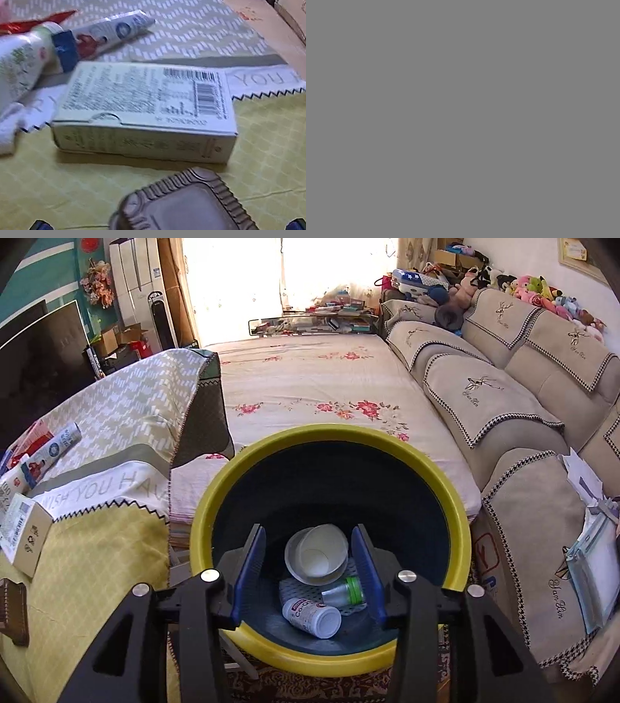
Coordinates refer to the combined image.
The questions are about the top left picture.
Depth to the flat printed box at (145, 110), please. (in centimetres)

17.3 centimetres

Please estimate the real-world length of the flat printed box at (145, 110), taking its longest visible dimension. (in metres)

0.111 metres

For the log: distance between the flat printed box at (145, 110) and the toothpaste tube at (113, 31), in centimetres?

13.8 centimetres

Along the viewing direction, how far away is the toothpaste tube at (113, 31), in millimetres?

267 millimetres

